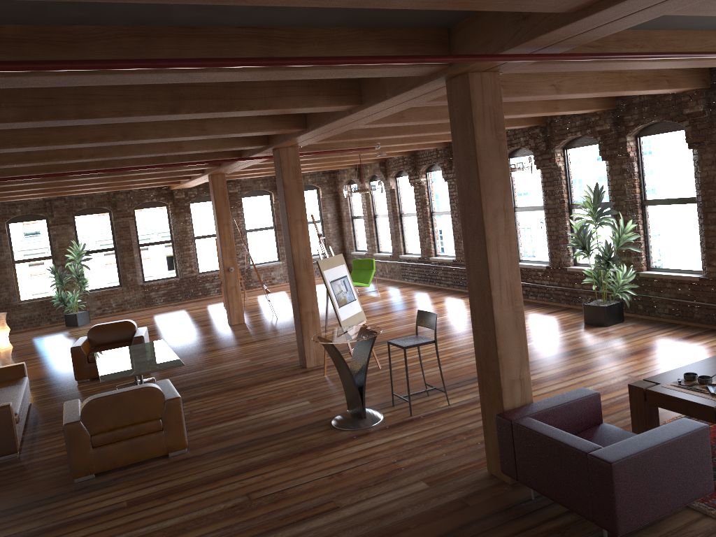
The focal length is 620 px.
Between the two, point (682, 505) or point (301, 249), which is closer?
point (682, 505)

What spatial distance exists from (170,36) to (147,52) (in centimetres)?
16

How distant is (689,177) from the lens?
8444mm

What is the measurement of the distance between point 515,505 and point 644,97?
254 inches

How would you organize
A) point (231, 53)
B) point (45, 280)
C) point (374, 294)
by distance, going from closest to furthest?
point (231, 53), point (374, 294), point (45, 280)

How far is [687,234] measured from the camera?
8565mm

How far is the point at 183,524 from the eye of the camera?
4668 millimetres

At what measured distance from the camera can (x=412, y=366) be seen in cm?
815

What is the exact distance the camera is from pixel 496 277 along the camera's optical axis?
457 centimetres

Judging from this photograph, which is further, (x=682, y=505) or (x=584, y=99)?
(x=584, y=99)

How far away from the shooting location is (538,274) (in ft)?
36.6

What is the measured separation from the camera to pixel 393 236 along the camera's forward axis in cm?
1599

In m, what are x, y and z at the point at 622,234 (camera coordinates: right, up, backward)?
(3.77, 0.08, -8.82)

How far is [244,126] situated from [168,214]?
1093 centimetres

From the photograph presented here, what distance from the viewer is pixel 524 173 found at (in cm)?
805

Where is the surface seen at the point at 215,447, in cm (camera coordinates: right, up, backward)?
(-141, -205, -613)

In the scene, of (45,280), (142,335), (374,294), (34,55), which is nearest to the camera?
(34,55)

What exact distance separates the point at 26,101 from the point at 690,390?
5.38m

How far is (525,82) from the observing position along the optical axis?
21.4 feet

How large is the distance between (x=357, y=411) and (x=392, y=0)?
454 centimetres

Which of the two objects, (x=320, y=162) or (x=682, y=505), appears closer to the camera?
(x=682, y=505)

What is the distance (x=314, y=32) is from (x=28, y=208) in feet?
45.3

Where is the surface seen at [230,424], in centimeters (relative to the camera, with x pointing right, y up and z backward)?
(-139, -201, -676)
